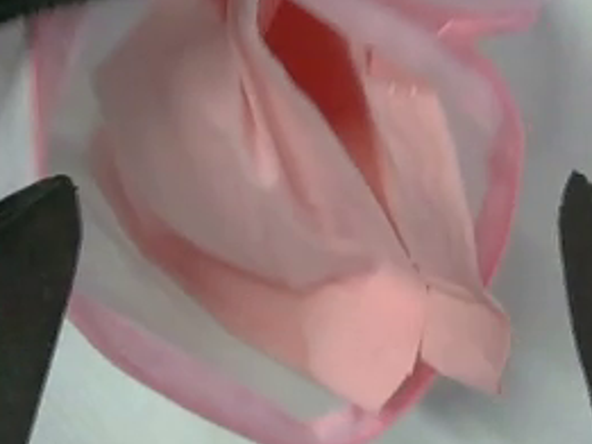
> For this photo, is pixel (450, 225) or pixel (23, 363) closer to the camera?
pixel (23, 363)
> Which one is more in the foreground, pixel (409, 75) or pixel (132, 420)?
pixel (409, 75)
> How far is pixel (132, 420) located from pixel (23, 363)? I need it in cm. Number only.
27.4
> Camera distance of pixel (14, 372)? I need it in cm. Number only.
12.9
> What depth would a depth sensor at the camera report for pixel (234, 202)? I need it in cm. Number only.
26.8
